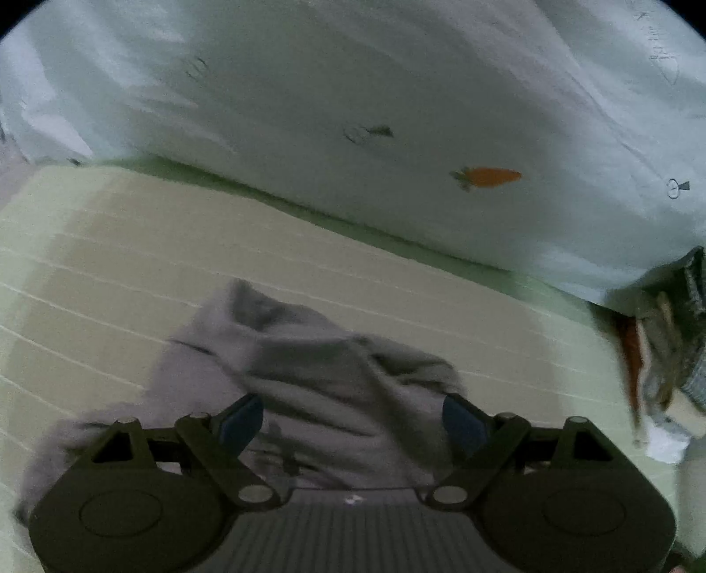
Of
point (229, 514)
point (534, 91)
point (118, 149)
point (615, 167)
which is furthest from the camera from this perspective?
point (118, 149)

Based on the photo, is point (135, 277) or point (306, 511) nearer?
point (306, 511)

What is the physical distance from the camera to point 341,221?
0.402m

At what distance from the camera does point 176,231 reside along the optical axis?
31.6 centimetres

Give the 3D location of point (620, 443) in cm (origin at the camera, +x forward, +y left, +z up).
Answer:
(35.2, -40.5, -19.2)

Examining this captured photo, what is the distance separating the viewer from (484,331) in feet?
1.251

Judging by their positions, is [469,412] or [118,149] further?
[118,149]

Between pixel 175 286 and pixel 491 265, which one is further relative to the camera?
pixel 491 265

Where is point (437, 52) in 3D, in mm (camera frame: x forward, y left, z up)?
(192, -66, 206)

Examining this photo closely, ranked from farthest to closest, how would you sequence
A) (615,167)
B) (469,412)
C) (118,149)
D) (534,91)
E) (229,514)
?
(118,149) → (615,167) → (534,91) → (469,412) → (229,514)

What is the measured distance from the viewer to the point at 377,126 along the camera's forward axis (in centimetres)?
27.0

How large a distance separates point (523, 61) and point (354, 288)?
0.278 meters

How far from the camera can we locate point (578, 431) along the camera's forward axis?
79 mm

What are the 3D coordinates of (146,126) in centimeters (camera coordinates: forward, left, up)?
(28.3, 24.0, 22.1)

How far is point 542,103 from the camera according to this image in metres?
0.211

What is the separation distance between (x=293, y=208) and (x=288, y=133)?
0.111 meters

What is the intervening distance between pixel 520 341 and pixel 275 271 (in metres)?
0.315

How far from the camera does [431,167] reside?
0.303 meters

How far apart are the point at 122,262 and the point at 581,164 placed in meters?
0.479

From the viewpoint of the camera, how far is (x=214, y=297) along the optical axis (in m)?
0.281

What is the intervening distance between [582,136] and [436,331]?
262mm

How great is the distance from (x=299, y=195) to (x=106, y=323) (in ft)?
0.823

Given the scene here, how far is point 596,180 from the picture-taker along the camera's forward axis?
270mm
